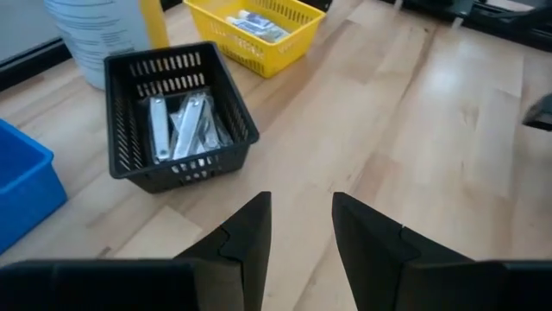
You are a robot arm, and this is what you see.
A crop window starts centred on the image; to bring it closer to the black bin at (x=173, y=70), should it slide right or left?
A: left
B: right
A: left
If you ran np.flipud on the photo, which side would the black bin at (x=173, y=70) appear on, right or left?
A: left
B: right
A: left
Compared with the spot now at the image centre, does the blue bin at (x=33, y=195) slip out of the picture earlier or later when the camera turns right?
A: later
B: earlier
B: earlier
